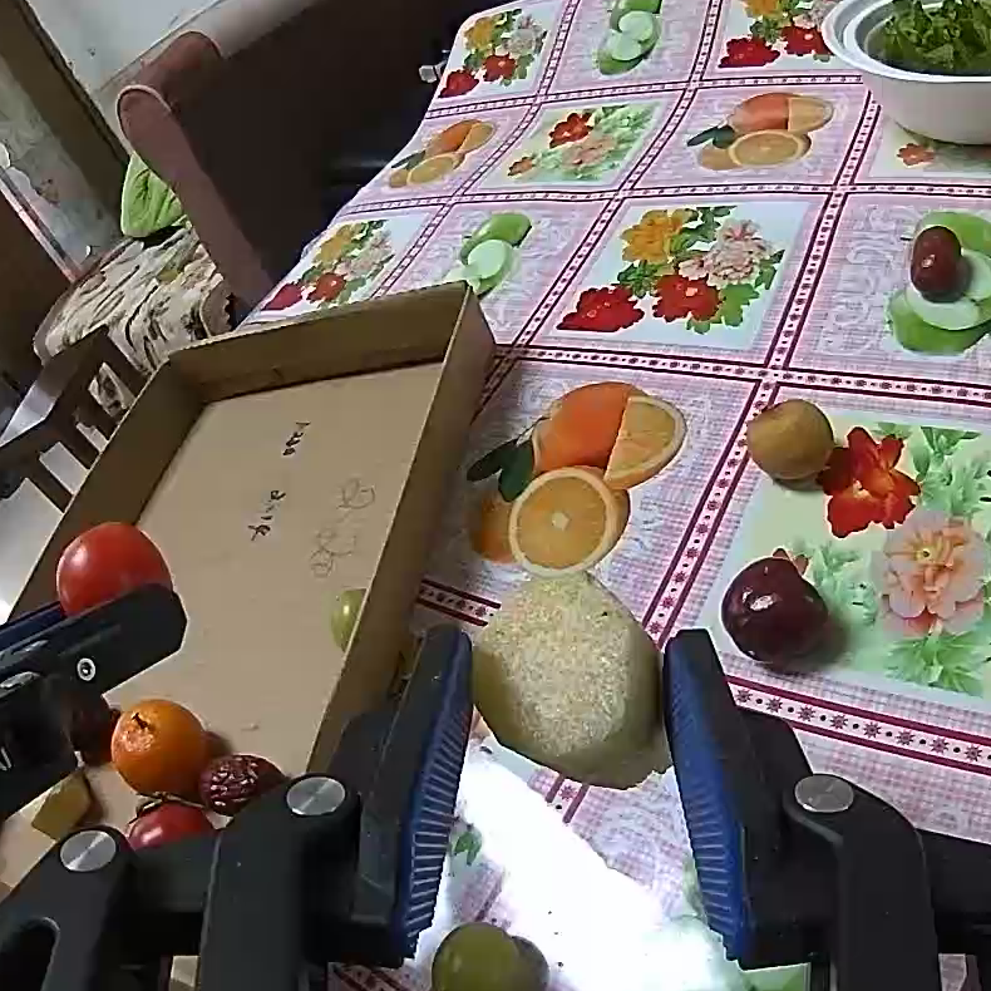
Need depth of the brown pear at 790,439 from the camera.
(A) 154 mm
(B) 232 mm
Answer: (B)
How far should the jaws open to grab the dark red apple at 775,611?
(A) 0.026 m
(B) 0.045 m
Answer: (A)
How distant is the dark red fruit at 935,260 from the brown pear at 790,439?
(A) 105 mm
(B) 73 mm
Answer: (A)
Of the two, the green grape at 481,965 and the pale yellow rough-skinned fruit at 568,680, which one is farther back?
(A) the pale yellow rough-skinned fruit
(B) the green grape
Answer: (B)
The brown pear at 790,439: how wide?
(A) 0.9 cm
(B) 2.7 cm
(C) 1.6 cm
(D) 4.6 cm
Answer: (B)
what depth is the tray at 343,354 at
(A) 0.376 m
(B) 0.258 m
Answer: (A)
